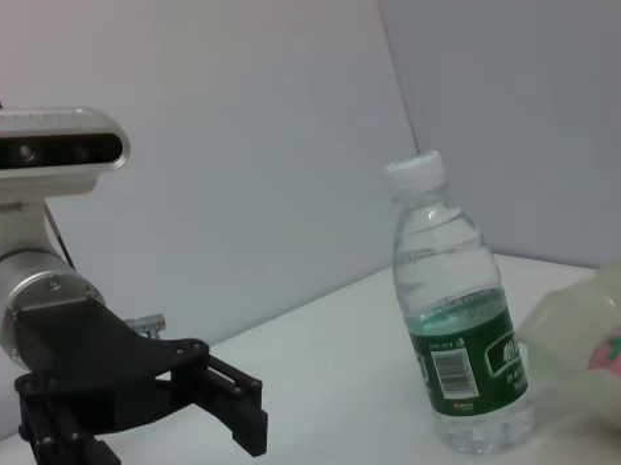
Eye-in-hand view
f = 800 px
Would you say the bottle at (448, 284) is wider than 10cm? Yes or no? no
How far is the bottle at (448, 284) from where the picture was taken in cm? 44.7cm
